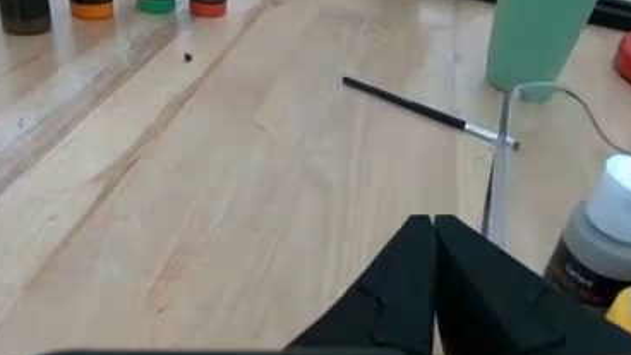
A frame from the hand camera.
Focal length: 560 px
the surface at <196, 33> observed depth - 48 cm.
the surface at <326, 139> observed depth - 38 cm.
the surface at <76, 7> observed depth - 47 cm.
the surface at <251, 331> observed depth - 25 cm.
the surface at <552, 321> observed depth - 6 cm.
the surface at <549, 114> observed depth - 44 cm.
